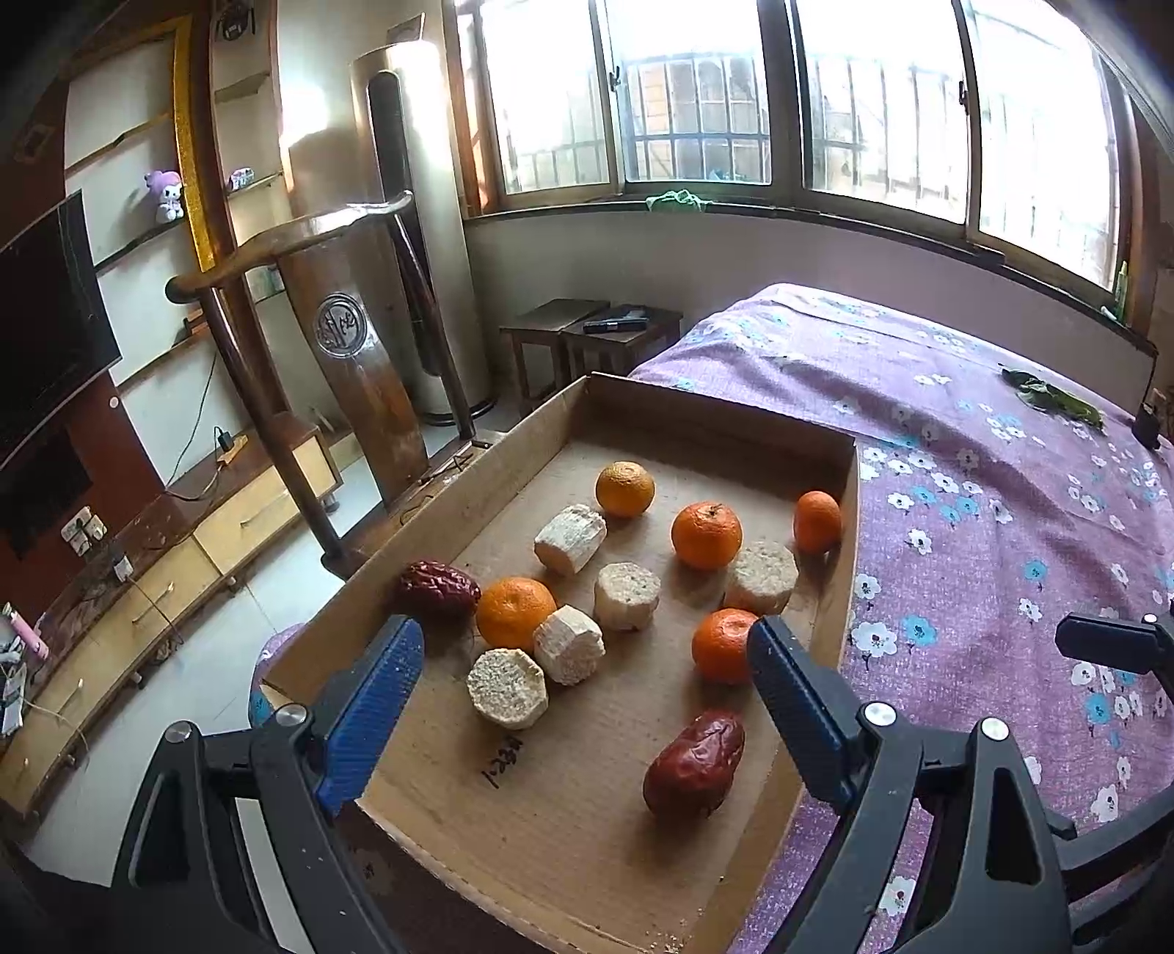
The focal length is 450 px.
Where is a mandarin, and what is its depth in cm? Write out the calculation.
Position in the image: (515, 604)
Opposite edges: (482, 595), (537, 626)
Size in pixels = √((537 − 482)² + (626 − 595)²) = 63 px
Actual size ≈ 2.7 cm
Depth = focal length × actual size / size in pixels = 450 × 2.7 / 63 = 19.3 cm
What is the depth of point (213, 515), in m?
1.090
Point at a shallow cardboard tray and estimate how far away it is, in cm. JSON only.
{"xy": [548, 839], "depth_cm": 13.1}
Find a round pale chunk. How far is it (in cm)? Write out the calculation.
Position in the image: (625, 591)
Opposite edges: (627, 562), (627, 630)
Size in pixels = 630 − 562 = 68 px
Actual size ≈ 3.1 cm
Depth = focal length × actual size / size in pixels = 450 × 3.1 / 68 = 20.5 cm
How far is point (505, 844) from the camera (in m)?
0.130
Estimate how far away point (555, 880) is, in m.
0.118
